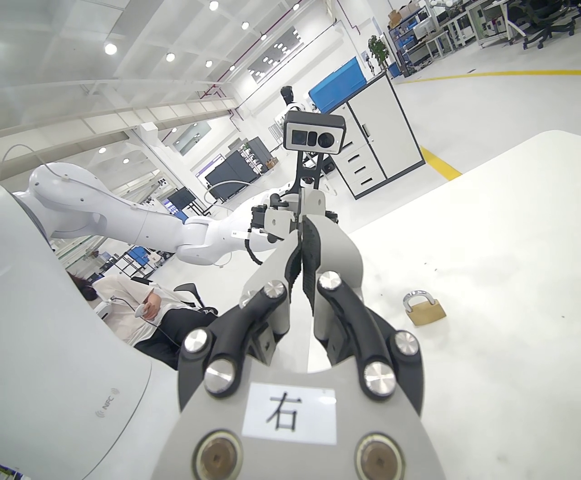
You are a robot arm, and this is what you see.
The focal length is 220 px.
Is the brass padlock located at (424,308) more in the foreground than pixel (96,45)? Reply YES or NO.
YES

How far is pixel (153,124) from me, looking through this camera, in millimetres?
Looks like 5190 mm.

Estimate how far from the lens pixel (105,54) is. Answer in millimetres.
I'd say 3411 mm.

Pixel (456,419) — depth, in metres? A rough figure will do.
Looks like 0.20 m.

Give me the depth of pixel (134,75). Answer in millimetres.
The depth is 4371 mm.

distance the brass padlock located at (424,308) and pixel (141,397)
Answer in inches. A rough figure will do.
~17 in

